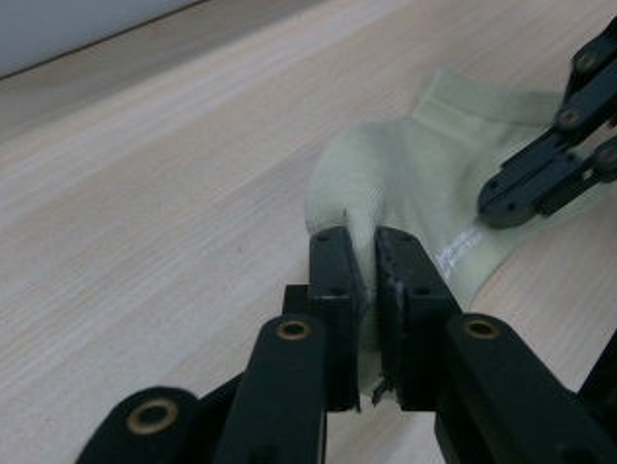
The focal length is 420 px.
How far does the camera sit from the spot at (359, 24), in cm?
Roughly 23.2 cm.

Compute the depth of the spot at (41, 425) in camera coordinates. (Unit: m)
Roughly 0.131 m.

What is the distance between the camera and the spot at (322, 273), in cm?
Roughly 8.6 cm.

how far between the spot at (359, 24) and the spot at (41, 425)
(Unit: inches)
Roughly 9.0 in.

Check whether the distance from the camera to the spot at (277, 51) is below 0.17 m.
No.

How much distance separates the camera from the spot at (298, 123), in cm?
Roughly 19.6 cm.

